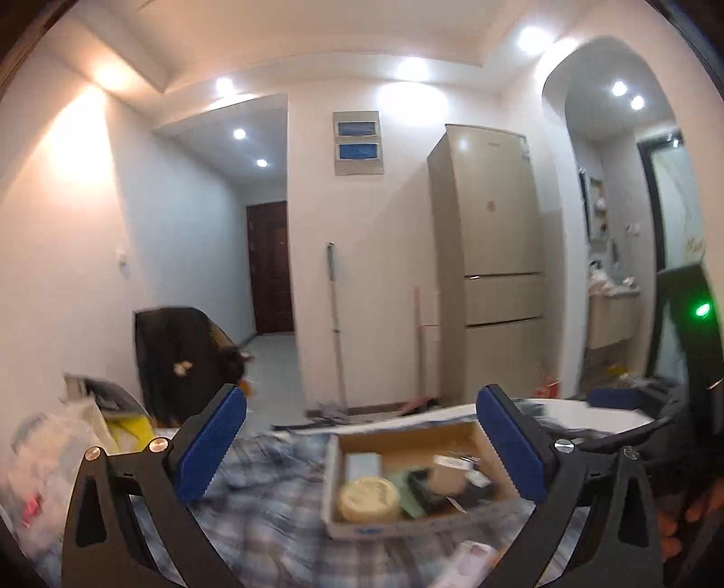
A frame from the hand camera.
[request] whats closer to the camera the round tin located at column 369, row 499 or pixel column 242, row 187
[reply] The round tin located at column 369, row 499.
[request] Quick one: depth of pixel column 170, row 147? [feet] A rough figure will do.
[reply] Roughly 6 ft.
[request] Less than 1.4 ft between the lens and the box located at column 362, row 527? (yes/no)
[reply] Yes.
